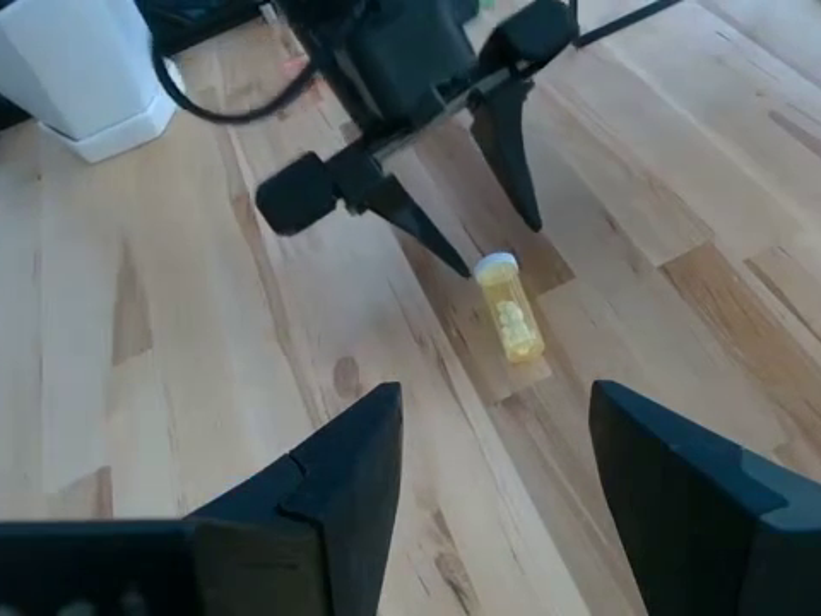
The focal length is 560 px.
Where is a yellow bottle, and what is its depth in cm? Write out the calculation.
Pixel: (496, 267)
Edge pixels: (491, 256), (525, 359)
Size in the image = sqrt((525 - 491)**2 + (359 - 256)**2) = 108 px
Actual size ~ 6.5 cm
Depth = focal length * actual size / size in the image = 560 * 6.5 / 108 = 33.7 cm
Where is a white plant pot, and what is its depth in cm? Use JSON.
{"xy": [55, 50], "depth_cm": 41.2}
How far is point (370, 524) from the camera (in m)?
0.078
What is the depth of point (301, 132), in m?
0.466
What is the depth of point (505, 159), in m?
0.303
